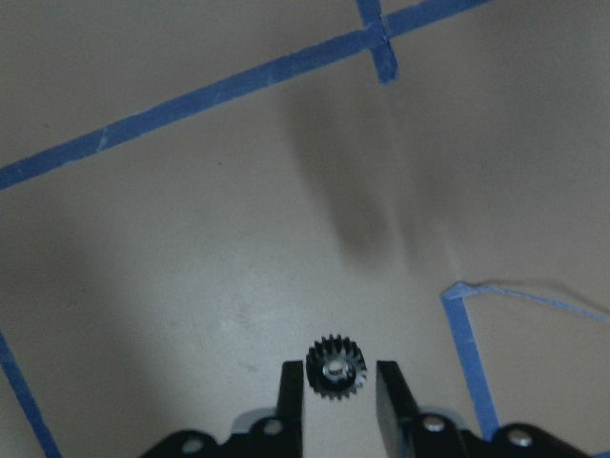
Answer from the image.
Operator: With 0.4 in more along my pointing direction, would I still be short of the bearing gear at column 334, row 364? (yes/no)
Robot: Yes.
